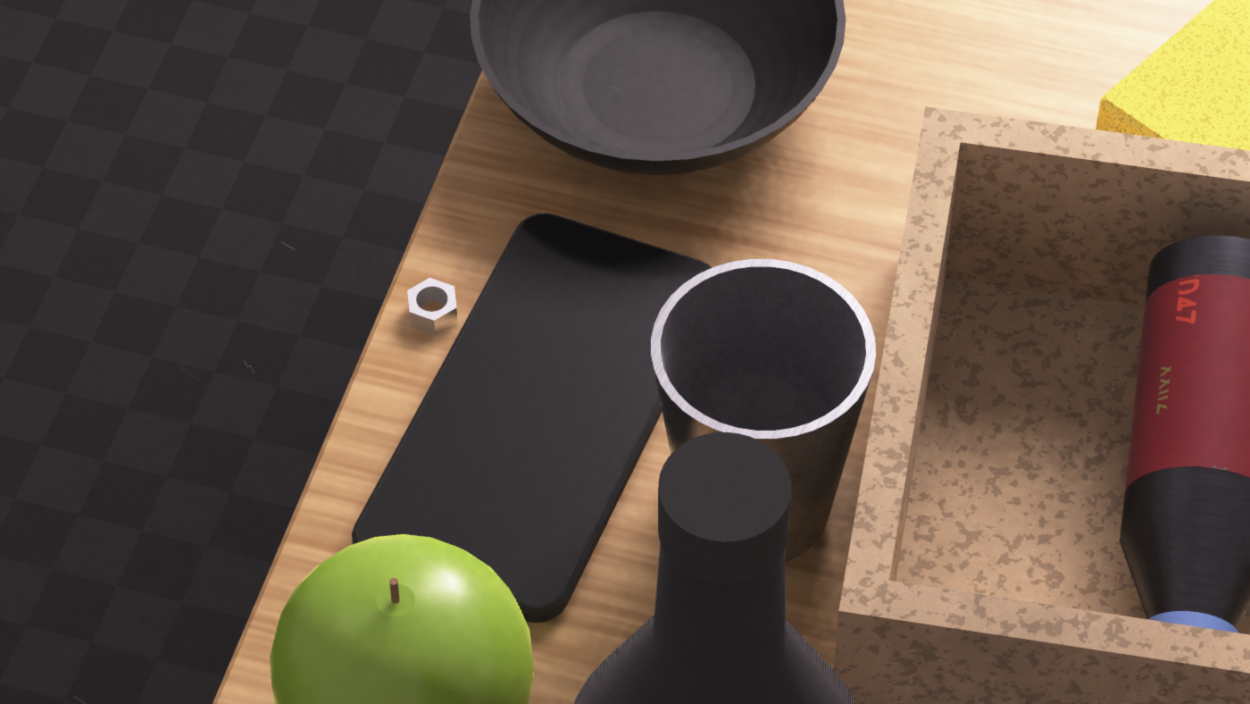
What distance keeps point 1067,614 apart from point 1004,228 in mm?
184

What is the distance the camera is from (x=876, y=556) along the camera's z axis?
1048 millimetres

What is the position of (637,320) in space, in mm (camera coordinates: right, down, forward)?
(4, -11, 1185)

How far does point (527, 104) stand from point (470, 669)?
26.5 centimetres

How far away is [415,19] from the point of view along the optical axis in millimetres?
2322

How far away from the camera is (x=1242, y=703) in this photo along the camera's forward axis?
103.6 centimetres

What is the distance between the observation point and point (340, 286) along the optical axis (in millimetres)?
2187

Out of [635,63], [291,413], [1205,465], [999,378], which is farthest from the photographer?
[291,413]

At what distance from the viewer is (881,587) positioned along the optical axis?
1041 mm

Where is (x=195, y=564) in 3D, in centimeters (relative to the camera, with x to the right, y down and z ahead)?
(-25.3, 12.5, 206.3)

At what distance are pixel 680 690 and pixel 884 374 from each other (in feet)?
0.900

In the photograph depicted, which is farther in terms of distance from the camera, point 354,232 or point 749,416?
point 354,232

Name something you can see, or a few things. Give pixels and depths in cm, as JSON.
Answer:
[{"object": "bottle", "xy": [1192, 438], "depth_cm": 108.8}, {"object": "phone", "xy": [537, 410], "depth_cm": 116.3}]

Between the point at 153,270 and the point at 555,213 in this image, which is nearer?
the point at 555,213

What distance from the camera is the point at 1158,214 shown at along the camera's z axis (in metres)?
1.156

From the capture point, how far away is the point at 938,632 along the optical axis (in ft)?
3.397

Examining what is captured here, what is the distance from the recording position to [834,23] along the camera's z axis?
4.024ft

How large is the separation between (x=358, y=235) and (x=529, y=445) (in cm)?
107.1
